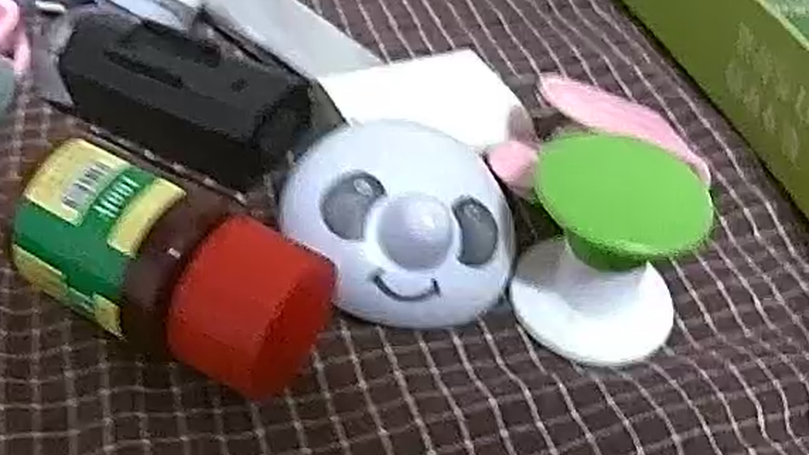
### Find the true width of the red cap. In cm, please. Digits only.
2.6

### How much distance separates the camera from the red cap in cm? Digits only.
13.5

